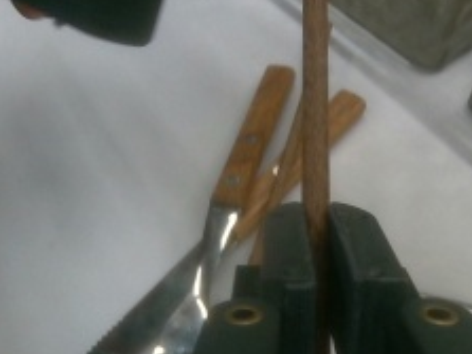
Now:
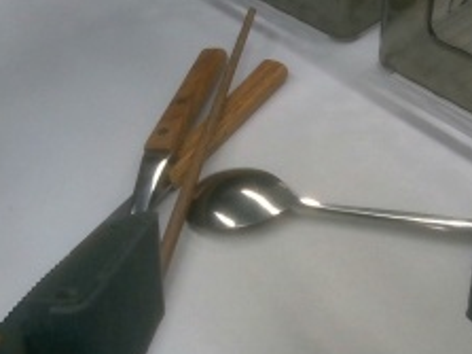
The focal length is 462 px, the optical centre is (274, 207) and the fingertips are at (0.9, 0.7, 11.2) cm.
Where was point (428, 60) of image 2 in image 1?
out of view
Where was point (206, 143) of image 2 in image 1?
[278, 192]
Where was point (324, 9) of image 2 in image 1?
[411, 31]
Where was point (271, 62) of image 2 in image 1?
[348, 94]
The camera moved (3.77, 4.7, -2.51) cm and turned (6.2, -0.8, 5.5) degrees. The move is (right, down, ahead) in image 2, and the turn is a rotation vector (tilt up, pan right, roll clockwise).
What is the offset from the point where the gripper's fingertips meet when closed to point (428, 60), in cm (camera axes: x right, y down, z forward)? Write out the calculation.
Same point in image 1: out of view, so can't triangulate
Depth ≈ 23.0 cm
Right of the camera = (x - centre x) · depth / focal length = (428 - 274) · 23.0 / 462 = 7.7 cm
Down from the camera = (y - centre y) · depth / focal length = (60 - 207) · 23.0 / 462 = -7.3 cm
From the fingertips = (right, down, depth) - fingertips = (7.7, -7.3, 23.0) - (0.9, 0.7, 11.2) = (6.8, -8.0, 11.8) cm
Between the fingers? no
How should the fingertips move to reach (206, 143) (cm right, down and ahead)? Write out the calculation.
Same point in image 1: (278, 192)
Lens distortion: small
Without the rotation = (278, 192) rotated by (-6.2, 0.8, -5.5) degrees = (285, 241)
Shift in y = 241 - 143 = 98 px
Pixels from centre = 241 - 207 = 34 px
Depth = (focal length · move down - pixels from centre · move ahead) / shift = (462 · 4.7 - 34 · (-2.51)) / 98 = (2171.4 - (-85.34)) / 98 = 2256.74 / 98 = 23.0 cm
Right of the camera = (x - centre x) · depth / focal length = (206 - 274) · 23.0 / 462 = -3.4 cm
Down from the camera = (y - centre y) · depth / focal length = (143 - 207) · 23.0 / 462 = -3.2 cm
From the fingertips = (right, down, depth) - fingertips = (-3.4, -3.2, 23.0) - (0.9, 0.7, 11.2) = (-4.3, -3.9, 11.8) cm
Between the fingers? no
